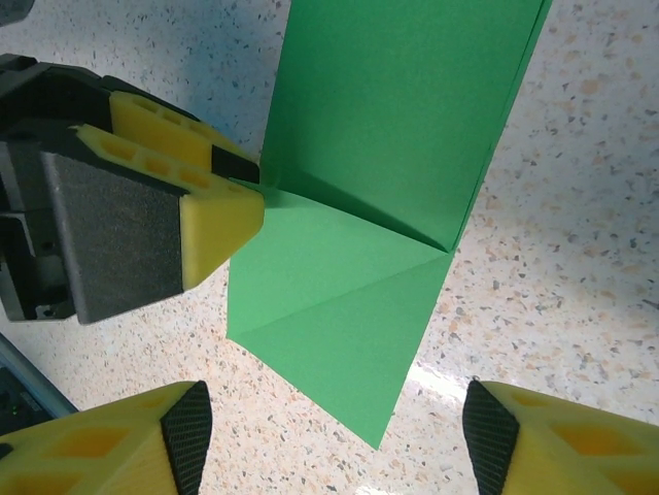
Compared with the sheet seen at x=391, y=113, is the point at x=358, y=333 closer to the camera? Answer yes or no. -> no
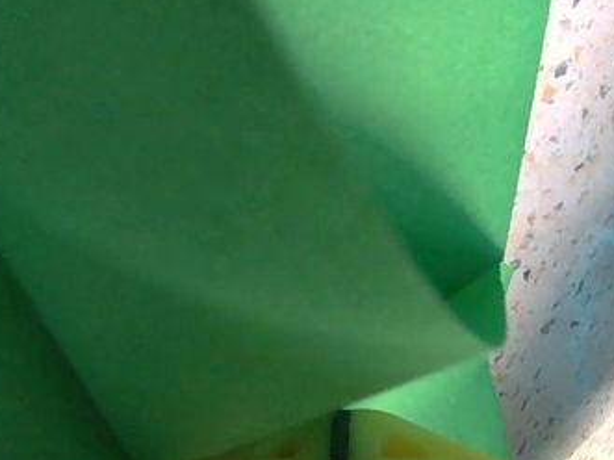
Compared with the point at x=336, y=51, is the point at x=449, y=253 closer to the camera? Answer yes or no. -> no
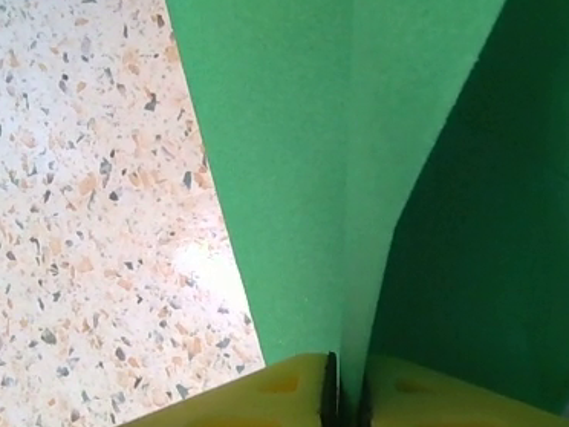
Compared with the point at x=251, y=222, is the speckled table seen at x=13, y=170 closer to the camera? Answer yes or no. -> no
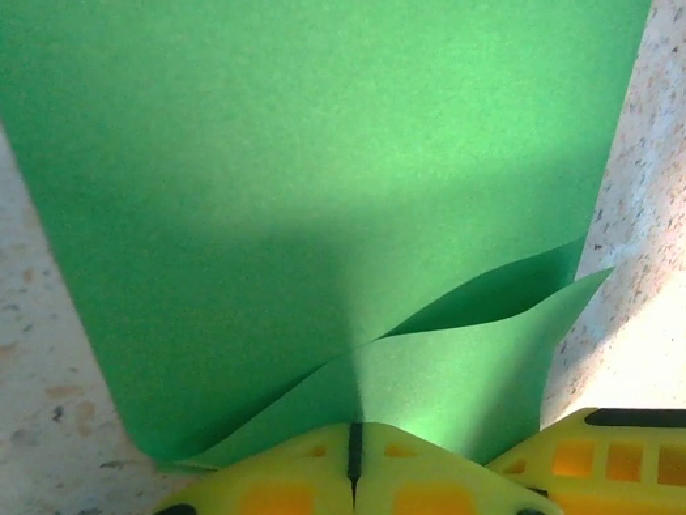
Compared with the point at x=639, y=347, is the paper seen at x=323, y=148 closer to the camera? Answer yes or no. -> yes
